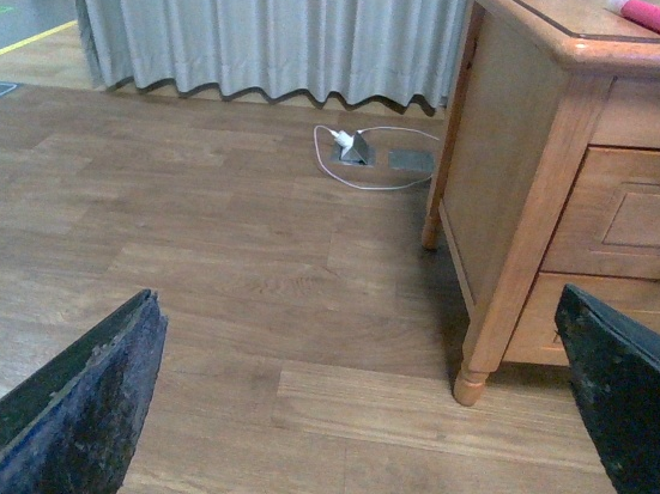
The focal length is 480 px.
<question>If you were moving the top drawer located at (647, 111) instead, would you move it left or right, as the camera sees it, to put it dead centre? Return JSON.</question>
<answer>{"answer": "left"}</answer>
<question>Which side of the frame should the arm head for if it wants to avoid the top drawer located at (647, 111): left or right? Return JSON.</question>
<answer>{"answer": "left"}</answer>
